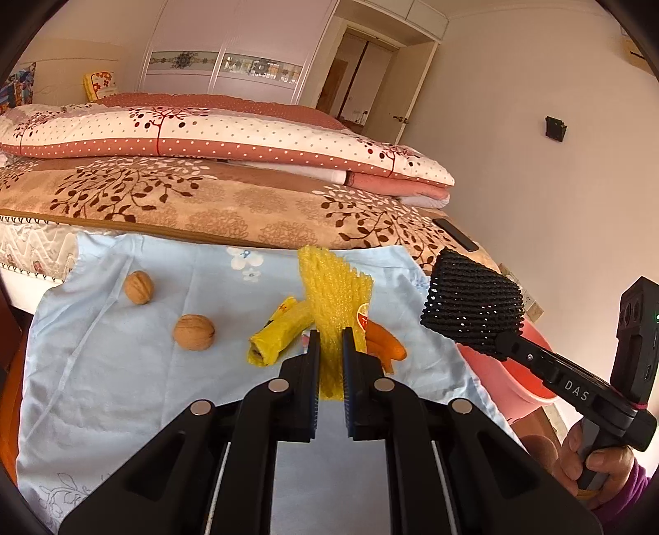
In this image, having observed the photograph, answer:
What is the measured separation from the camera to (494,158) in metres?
1.35

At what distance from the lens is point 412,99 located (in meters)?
2.09

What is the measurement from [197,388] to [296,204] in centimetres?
38.7

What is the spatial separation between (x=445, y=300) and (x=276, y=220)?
319mm

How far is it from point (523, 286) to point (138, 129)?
5.852ft

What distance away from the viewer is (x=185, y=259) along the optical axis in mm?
272

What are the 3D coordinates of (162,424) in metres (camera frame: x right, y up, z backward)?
(-0.127, -0.116, -0.135)

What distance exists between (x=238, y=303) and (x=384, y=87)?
3.49 metres

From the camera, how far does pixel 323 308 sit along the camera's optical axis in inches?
5.02

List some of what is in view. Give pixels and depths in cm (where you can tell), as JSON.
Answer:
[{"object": "yellow foam net", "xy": [335, 296]}, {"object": "black net", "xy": [474, 305]}, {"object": "yellow wrapper", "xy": [280, 329], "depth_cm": 22.3}, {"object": "brown leaf blanket", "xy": [231, 206], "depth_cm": 41.0}, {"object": "blue cloth", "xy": [124, 371], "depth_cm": 15.0}]

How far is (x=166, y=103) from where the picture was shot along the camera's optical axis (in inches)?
37.72

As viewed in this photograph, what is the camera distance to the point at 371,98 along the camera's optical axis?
295.6 cm

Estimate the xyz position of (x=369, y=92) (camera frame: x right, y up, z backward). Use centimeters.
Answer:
(54.6, 251.9, -289.0)

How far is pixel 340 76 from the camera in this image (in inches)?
106.03

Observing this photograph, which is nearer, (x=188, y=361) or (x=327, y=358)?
(x=327, y=358)

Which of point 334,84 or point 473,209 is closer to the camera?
point 473,209

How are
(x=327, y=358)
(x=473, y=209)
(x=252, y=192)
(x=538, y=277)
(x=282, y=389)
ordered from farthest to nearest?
(x=473, y=209) → (x=538, y=277) → (x=252, y=192) → (x=327, y=358) → (x=282, y=389)

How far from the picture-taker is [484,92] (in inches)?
52.49
